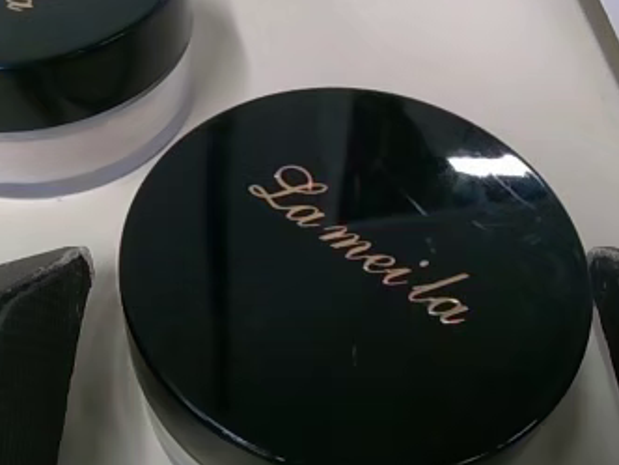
Distance of point x=418, y=266 from the lens? Answer in mm. Just the number. Answer: 80
I'd like to know the distance between point x=179, y=79 and point x=364, y=393. Answer in mm. Just the number. Answer: 68
Tell me how far into the scene point x=245, y=116 sits, measured from the camera. Answer in mm. Just the number. Answer: 92
For this image, determine the depth of point x=179, y=79. Answer in mm. Just the number. Answer: 118
Can you tell how far point x=364, y=393 is from the camera? Answer in mm. Just the number. Answer: 71
